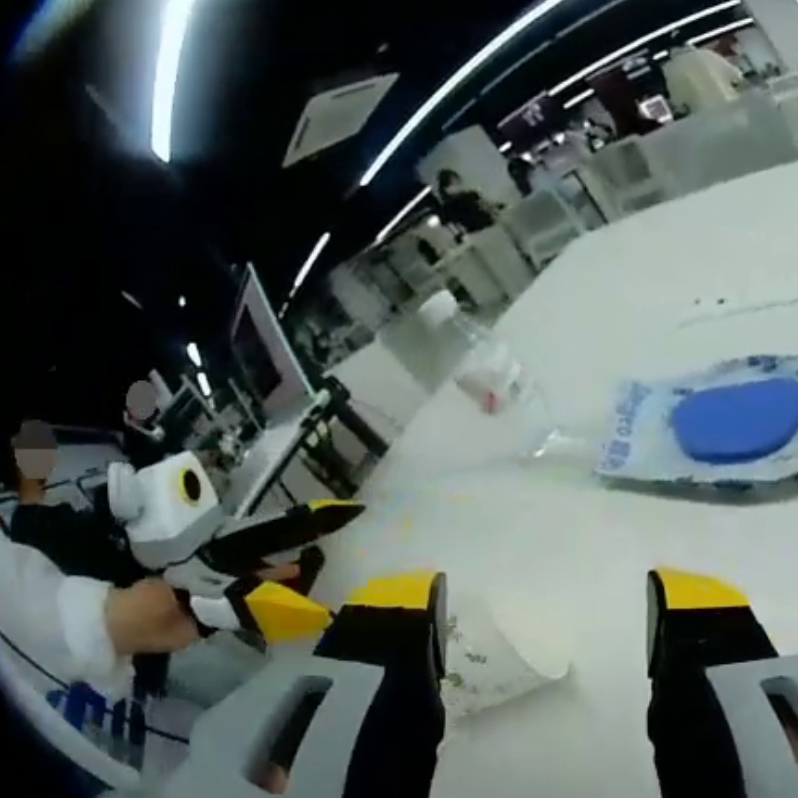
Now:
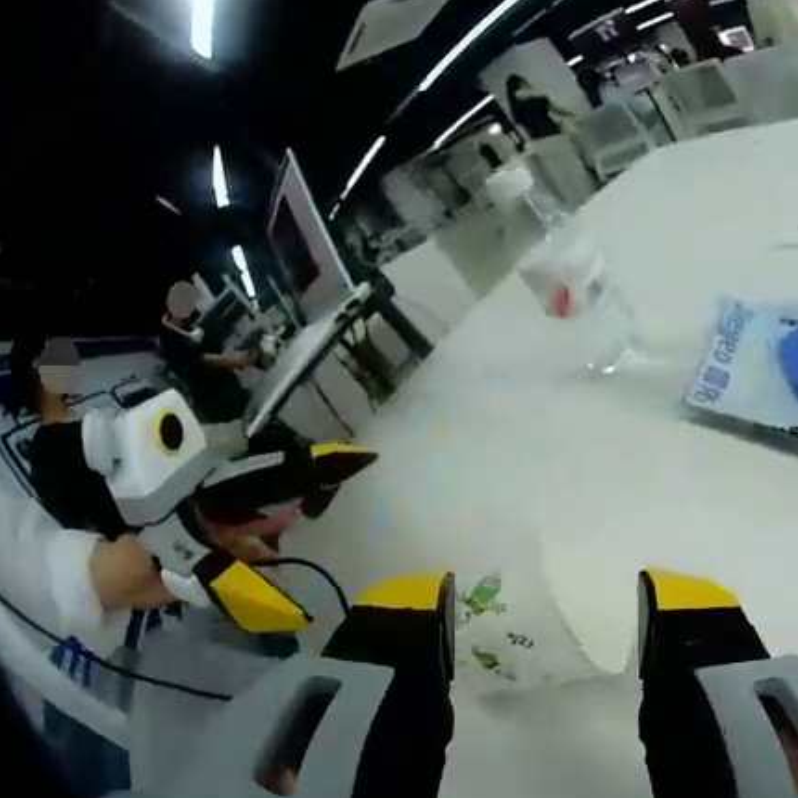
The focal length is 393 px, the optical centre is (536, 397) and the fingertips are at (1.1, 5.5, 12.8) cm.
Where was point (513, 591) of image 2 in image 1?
[467, 626]
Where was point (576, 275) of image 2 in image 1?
[498, 380]
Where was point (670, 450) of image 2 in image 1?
[589, 513]
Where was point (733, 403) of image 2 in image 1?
[633, 467]
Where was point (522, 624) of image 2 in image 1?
[477, 647]
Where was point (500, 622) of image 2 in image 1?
[459, 646]
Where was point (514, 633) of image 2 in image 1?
[471, 653]
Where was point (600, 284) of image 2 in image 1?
[519, 385]
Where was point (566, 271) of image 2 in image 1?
[491, 377]
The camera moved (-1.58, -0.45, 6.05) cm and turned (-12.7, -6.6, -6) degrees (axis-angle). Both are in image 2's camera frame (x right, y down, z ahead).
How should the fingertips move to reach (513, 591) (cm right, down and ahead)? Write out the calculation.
Same point in image 1: (467, 626)
Lens distortion: too large to triangulate
Depth by eye ≈ 14.7 cm
Right of the camera ≈ -1.0 cm
Down from the camera ≈ 8.0 cm
From the fingertips = (right, down, depth) - fingertips = (-1.0, 8.0, 14.7) - (1.1, 5.5, 12.8) = (-2.1, 2.5, 1.9) cm
Between the fingers? no
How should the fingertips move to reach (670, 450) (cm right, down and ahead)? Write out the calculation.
Same point in image 1: (589, 513)
Lens distortion: too large to triangulate
Depth by eye ≈ 22.6 cm
Right of the camera ≈ 8.1 cm
Down from the camera ≈ 3.2 cm
From the fingertips = (right, down, depth) - fingertips = (8.1, 3.2, 22.6) - (1.1, 5.5, 12.8) = (7.0, -2.3, 9.8) cm
Between the fingers? no
